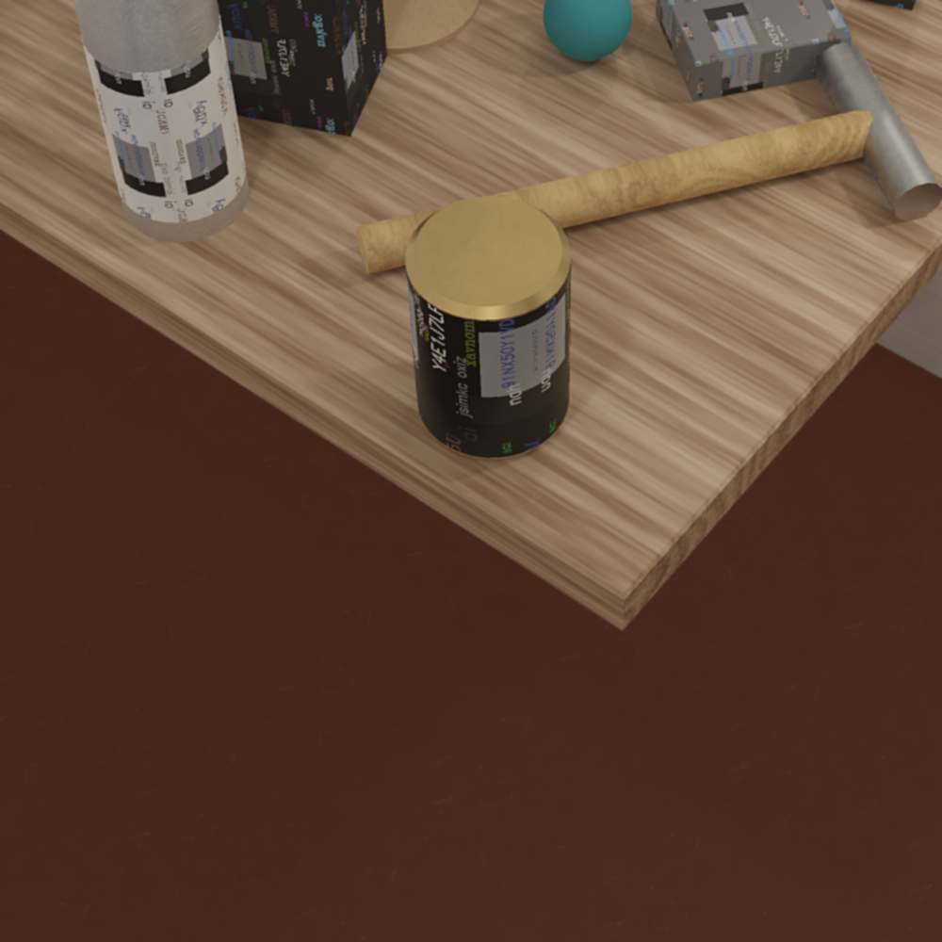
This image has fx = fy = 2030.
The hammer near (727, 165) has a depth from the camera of 1.053 m.
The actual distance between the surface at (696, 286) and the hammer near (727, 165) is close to 0.070 m.
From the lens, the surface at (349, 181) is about 1.085 m away.
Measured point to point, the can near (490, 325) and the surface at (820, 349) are 0.202 m apart.
